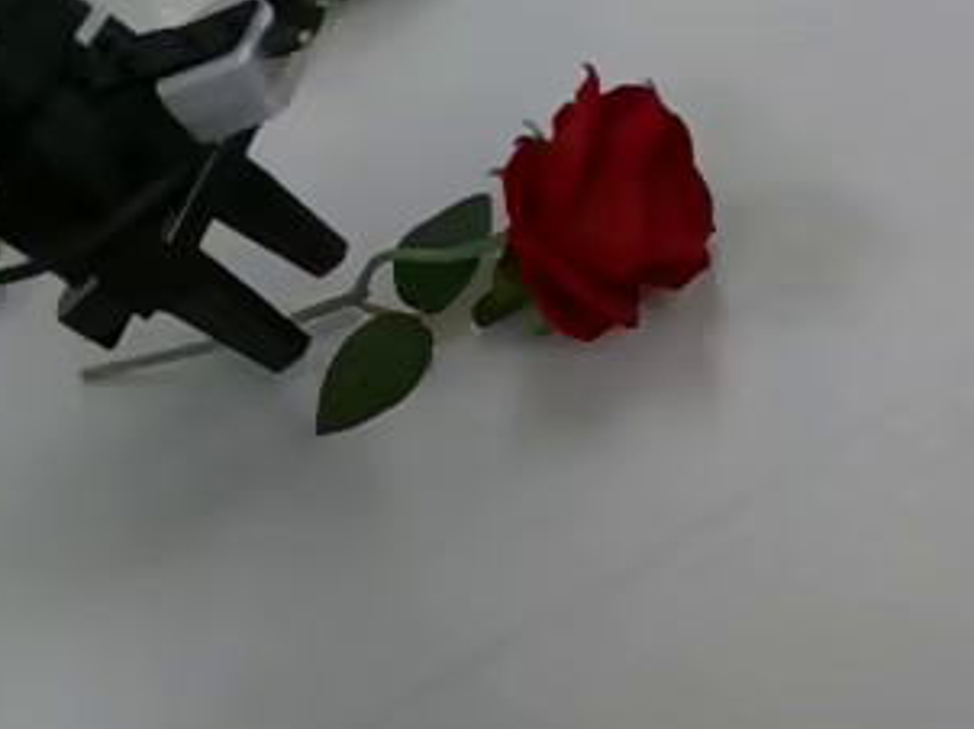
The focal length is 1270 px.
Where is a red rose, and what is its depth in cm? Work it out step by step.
Location: (617, 198)
Edge pixels: (521, 267), (688, 139)
Size in the image = √((688 - 521)² + (267 - 139)²) = 210 px
True size ≈ 7.2 cm
Distance from the camera = focal length · true size / size in the image = 1270 · 7.2 / 210 = 43.5 cm
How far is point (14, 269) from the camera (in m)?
0.638
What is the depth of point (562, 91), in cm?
56.8
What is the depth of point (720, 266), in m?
0.469
